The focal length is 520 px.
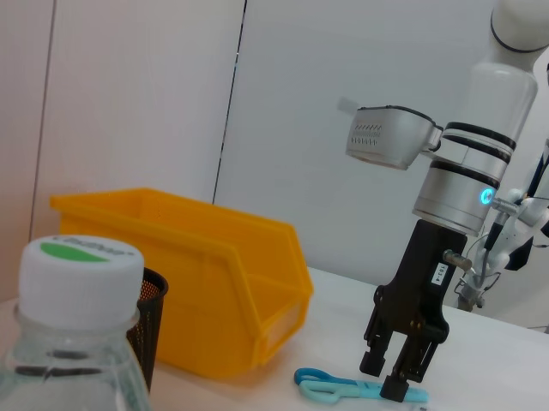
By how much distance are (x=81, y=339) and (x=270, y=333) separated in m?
0.302

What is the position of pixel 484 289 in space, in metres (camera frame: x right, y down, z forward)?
(0.763, 0.292, 1.870)

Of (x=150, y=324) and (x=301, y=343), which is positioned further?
(x=301, y=343)

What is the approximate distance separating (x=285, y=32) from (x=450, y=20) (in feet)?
0.819

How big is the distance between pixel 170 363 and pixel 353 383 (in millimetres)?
162

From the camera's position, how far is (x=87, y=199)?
1.628 feet

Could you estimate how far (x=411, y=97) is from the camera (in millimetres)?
790

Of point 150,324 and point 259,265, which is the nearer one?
point 150,324

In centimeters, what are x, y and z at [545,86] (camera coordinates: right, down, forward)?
(115.8, -51.3, 221.4)

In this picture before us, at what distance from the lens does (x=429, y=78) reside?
77.9 centimetres

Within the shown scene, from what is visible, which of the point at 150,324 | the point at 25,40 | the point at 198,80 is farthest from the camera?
the point at 198,80

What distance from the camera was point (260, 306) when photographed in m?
0.528

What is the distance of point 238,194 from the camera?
2.949 feet

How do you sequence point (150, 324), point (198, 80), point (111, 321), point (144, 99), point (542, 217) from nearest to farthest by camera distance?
point (111, 321) → point (150, 324) → point (144, 99) → point (198, 80) → point (542, 217)

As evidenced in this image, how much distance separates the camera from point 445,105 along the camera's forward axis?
30.56 inches

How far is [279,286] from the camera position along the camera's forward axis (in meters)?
0.524

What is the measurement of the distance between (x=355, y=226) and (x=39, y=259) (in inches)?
28.72

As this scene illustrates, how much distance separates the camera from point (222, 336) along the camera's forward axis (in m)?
0.420

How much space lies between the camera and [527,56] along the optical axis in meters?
0.437

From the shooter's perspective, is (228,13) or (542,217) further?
(542,217)

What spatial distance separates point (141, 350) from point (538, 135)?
2325 millimetres

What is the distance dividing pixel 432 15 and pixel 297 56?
209 millimetres

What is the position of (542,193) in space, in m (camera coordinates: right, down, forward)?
(0.894, -0.046, 1.727)
